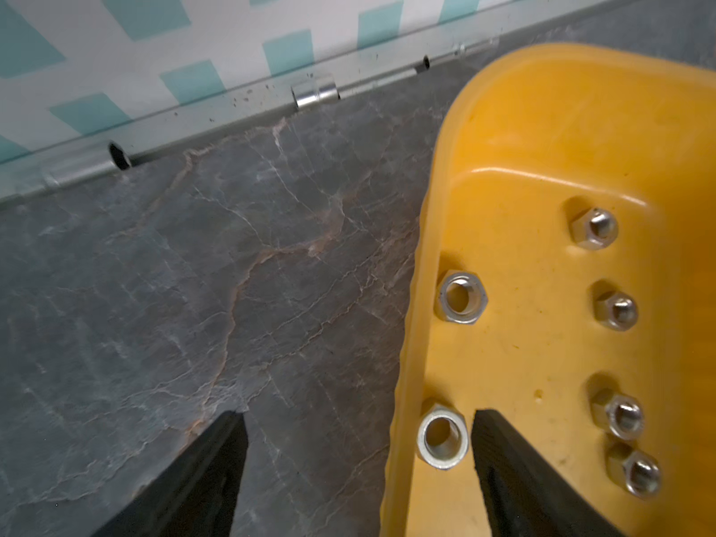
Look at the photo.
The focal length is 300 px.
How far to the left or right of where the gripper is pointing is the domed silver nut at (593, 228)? Right: 12.9 cm
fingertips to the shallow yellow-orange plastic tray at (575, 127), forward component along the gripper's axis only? About 8.7 cm
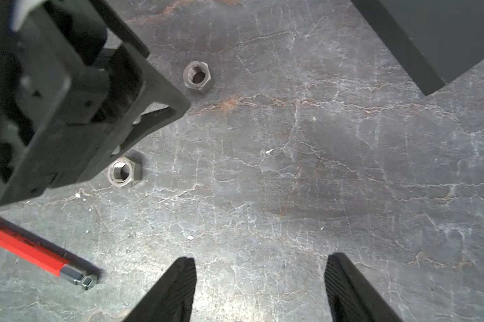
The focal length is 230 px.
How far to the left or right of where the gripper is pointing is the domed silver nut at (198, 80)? Left: 5.9 cm
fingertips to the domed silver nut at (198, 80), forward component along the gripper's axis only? About 15.3 cm
